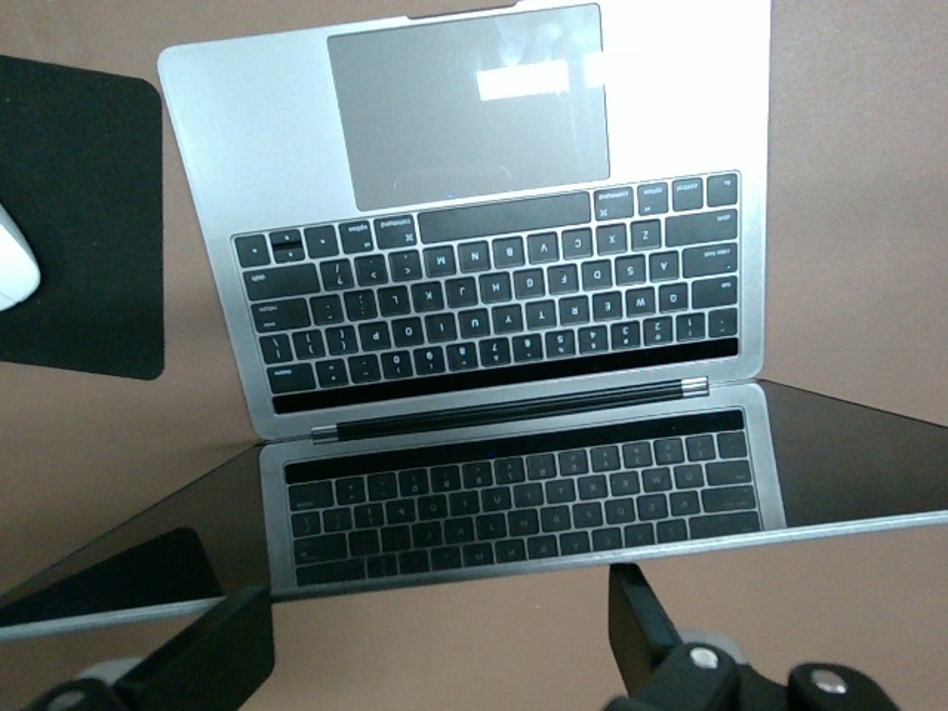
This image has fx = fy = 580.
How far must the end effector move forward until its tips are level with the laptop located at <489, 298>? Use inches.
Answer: 6 inches
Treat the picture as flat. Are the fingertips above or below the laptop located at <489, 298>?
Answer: Below
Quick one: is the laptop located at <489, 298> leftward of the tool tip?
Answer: Nope
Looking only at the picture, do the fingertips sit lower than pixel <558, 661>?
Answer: Nope
